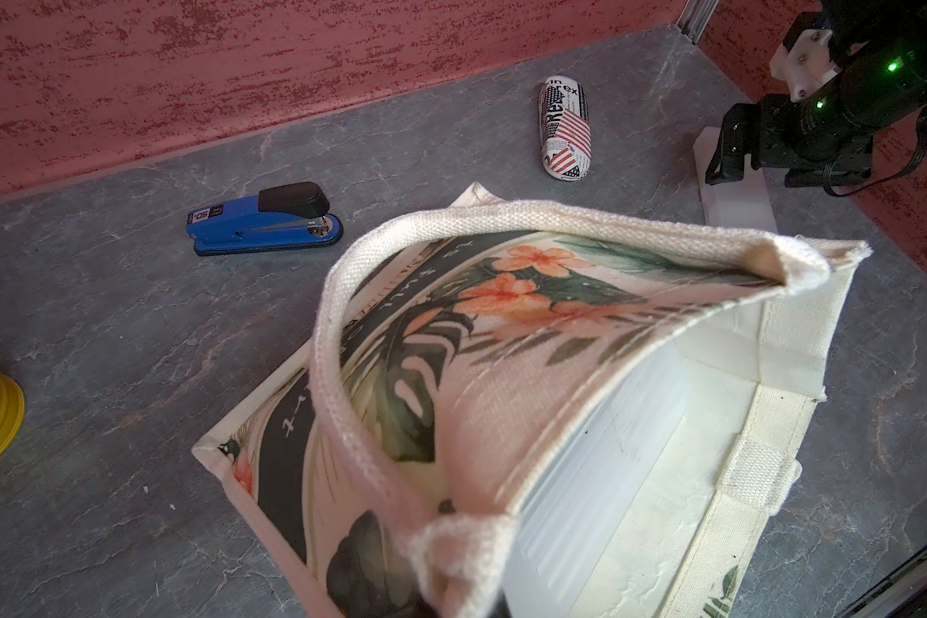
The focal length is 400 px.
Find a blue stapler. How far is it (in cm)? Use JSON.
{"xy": [284, 218], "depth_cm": 41.4}
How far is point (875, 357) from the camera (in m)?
0.438
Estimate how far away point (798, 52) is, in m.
0.383
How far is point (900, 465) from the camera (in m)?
0.391
